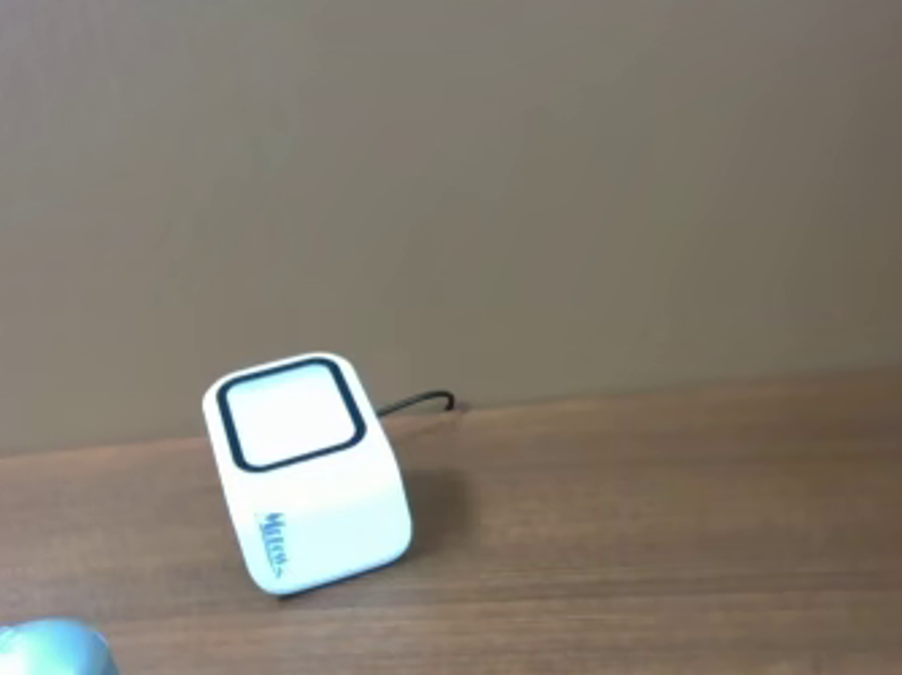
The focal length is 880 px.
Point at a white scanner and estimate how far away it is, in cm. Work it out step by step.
Location: (309, 473)
Opposite edges: (224, 495), (386, 445)
Size in pixels = sqrt((386 - 224)^2 + (495 - 445)^2) = 170 px
True size ≈ 8.8 cm
Depth = focal length * true size / size in pixels = 880 * 8.8 / 170 = 45.6 cm
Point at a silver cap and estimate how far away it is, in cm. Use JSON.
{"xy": [39, 668], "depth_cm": 16.0}
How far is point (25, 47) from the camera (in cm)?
55.3
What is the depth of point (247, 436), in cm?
47.9
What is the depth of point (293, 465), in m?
0.454
